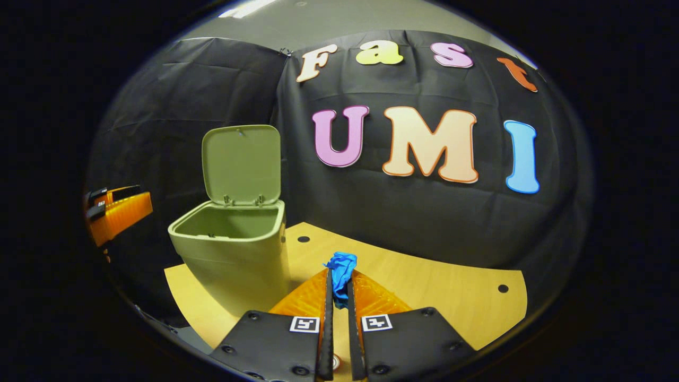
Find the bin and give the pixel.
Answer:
(236, 254)

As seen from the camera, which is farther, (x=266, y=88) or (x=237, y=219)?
(x=266, y=88)

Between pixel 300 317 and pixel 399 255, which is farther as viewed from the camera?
pixel 399 255

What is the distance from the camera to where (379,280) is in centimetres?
46.2

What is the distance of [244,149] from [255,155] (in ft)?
0.09

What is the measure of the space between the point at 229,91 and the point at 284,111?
0.39 meters

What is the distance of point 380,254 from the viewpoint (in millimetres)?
599

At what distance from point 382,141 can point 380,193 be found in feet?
0.72

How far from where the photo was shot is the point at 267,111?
36.01 inches

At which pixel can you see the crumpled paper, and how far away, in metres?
(340, 268), 0.133 metres

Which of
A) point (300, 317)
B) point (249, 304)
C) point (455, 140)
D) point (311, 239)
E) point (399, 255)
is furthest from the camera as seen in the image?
point (311, 239)

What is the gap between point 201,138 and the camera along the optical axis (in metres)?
0.75

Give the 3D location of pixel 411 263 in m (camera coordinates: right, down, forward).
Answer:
(0.268, 0.221, 0.542)

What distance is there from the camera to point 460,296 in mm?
345

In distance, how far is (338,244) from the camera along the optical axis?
0.68 metres

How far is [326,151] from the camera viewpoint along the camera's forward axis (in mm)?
722

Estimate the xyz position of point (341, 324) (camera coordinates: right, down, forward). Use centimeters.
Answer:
(1.6, 29.7, 30.5)

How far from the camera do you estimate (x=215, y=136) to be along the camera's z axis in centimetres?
25.6

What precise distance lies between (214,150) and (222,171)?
0.05m
